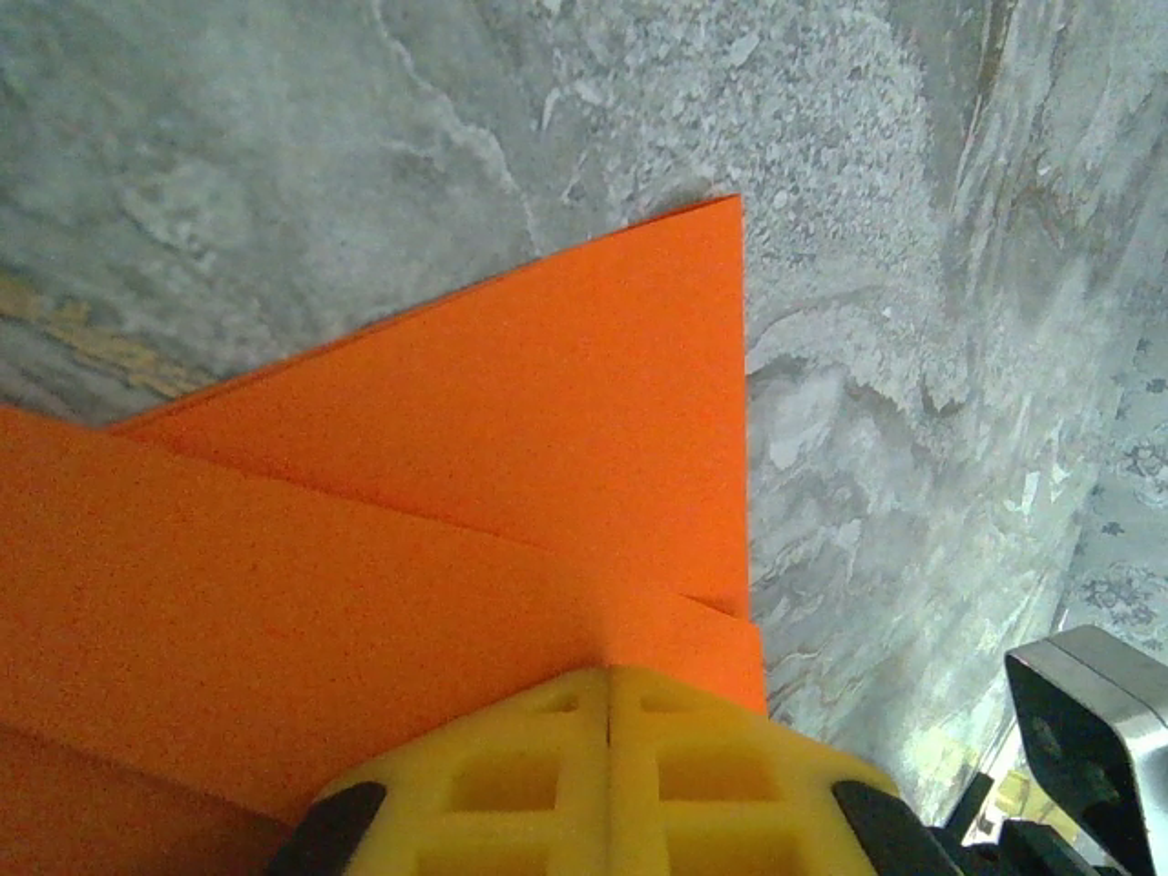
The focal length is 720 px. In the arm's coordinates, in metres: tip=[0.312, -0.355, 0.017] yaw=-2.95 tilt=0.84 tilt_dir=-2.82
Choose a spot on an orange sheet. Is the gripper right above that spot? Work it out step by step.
Orange sheet: pixel (557, 409)
Where the gripper would land: (591, 701)
Error right in the image ~ -0.007 m
Error up in the image ~ 0.042 m
Image right, in the arm's axes = (cos(yaw), sin(yaw)) = (cos(-2.95), sin(-2.95)) = (-0.982, -0.190)
Image up, in the arm's axes = (-sin(yaw), cos(yaw)) = (0.190, -0.982)
Move = error right * image right + error up * image up = -0.007 * (-0.982, -0.190) + 0.042 * (0.190, -0.982) = (0.015, -0.040) m
Goal = tip + move = (0.312, -0.355) + (0.015, -0.040) = (0.327, -0.395) m
Distance to move = sqrt(0.015**2 + (-0.040)**2) = 0.043 m
Lined up (within 0.02 m)? 0.043 >= 0.02, so no
